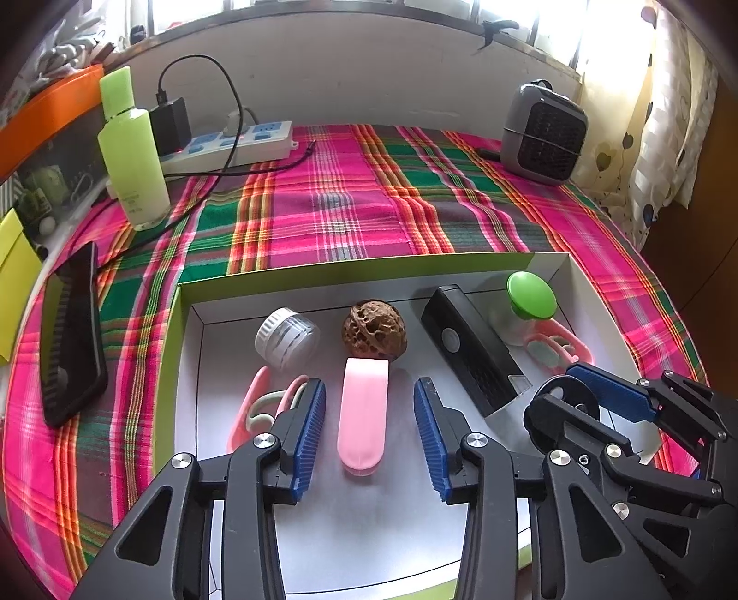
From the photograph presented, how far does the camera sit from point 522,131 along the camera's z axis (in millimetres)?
255

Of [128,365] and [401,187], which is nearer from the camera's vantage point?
[128,365]

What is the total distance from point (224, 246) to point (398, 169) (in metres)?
0.192

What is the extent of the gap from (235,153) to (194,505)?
313 millimetres

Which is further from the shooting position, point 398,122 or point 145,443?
point 398,122

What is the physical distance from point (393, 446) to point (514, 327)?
0.095m

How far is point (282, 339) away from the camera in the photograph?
0.382ft

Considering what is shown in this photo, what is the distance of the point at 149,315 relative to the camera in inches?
5.68

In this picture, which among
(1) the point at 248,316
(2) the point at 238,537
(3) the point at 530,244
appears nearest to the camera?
(2) the point at 238,537

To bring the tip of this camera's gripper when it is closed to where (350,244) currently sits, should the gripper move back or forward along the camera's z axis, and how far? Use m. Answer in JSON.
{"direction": "forward", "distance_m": 0.060}

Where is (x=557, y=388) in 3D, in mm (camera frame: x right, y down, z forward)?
(95, 37, 117)

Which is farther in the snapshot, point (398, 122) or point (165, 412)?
point (398, 122)

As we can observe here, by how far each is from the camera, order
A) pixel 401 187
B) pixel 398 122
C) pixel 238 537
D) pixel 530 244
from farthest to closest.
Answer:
pixel 398 122
pixel 401 187
pixel 530 244
pixel 238 537

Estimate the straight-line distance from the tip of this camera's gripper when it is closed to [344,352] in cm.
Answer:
2.3

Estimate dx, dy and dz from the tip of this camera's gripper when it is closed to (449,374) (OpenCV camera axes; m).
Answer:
(0.042, -0.004, 0.010)

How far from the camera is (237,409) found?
4.74 inches

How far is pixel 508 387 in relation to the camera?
109 mm

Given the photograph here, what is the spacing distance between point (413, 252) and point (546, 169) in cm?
26.8

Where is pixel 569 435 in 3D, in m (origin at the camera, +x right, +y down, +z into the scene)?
(0.084, 0.051, 0.088)

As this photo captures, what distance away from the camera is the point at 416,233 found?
20.5cm

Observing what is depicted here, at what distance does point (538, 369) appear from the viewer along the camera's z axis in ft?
0.475

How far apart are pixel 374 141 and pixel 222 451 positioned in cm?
36.0

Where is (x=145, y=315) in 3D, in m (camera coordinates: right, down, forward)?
(-0.147, 0.001, 0.144)

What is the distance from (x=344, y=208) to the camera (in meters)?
0.211

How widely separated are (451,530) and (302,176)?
28.6 centimetres

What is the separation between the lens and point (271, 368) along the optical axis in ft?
0.403

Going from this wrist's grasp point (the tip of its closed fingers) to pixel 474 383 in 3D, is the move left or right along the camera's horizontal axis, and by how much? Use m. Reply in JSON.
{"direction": "right", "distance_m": 0.050}
